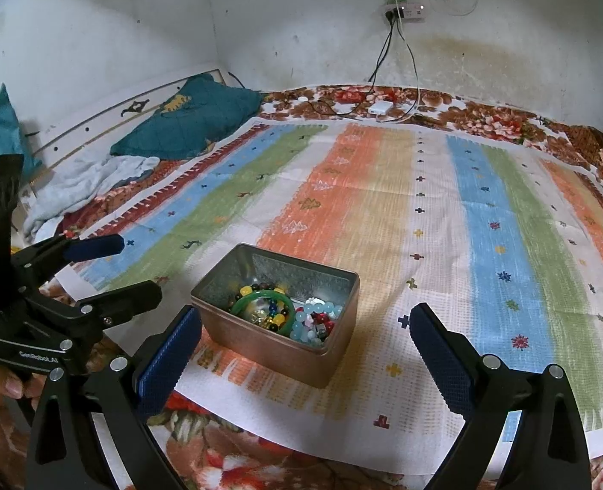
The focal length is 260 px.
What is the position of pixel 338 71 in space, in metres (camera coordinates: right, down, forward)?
(0.168, -0.800, 1.018)

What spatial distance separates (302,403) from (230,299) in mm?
145

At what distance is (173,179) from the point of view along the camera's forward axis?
641 mm

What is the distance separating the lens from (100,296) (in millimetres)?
109

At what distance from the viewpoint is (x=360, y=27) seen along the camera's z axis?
0.828 m

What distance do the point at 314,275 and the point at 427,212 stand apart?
0.260m

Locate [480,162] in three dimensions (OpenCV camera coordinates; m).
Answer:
(0.466, -0.212, 0.543)

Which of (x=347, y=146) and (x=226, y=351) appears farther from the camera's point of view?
(x=347, y=146)

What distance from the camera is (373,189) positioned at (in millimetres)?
486

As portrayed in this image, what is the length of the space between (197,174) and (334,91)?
77.3 cm

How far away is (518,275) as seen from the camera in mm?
278

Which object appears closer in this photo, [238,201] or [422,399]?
[422,399]

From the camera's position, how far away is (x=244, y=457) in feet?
0.549

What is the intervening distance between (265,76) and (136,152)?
2.627ft

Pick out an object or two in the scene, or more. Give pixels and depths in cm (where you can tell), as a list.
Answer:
- tin [268,353]: 21.5 cm
- floral bedspread [242,462]

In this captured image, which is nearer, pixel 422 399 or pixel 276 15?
pixel 422 399

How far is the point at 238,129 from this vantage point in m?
0.904

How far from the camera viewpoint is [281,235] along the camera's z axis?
16.07 inches
